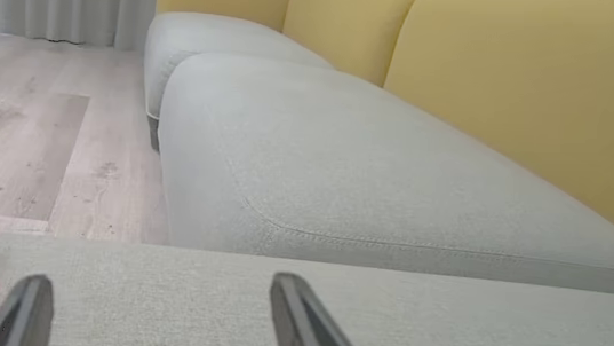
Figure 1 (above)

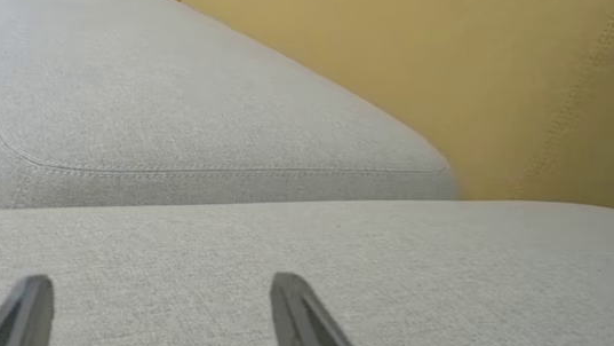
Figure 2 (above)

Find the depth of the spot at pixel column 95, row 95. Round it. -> 21 in
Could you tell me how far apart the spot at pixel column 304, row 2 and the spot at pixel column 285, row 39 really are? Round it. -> 3 in
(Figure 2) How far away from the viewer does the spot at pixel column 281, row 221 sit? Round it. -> 14 in
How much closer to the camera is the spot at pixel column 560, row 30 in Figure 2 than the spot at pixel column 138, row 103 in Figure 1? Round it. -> 62 in
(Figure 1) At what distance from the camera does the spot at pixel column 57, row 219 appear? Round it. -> 46 in
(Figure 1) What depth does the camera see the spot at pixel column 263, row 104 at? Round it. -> 40 in
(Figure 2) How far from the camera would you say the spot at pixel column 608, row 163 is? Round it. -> 30 in
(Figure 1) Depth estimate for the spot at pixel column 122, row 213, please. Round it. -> 51 in
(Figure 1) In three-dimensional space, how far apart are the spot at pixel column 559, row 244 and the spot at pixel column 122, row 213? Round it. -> 36 in
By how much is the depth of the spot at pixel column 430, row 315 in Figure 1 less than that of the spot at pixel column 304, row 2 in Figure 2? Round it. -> 27 in
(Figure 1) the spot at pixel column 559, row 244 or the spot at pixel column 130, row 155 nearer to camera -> The spot at pixel column 559, row 244
